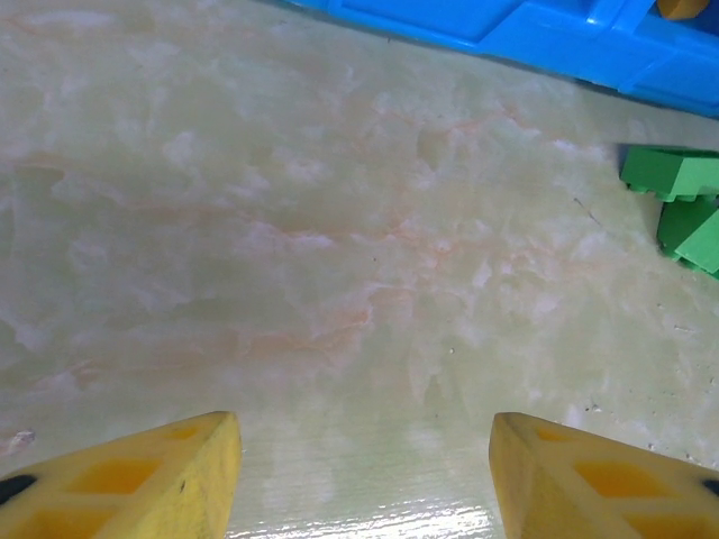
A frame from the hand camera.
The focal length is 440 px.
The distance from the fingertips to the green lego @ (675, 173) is 21.8 cm.
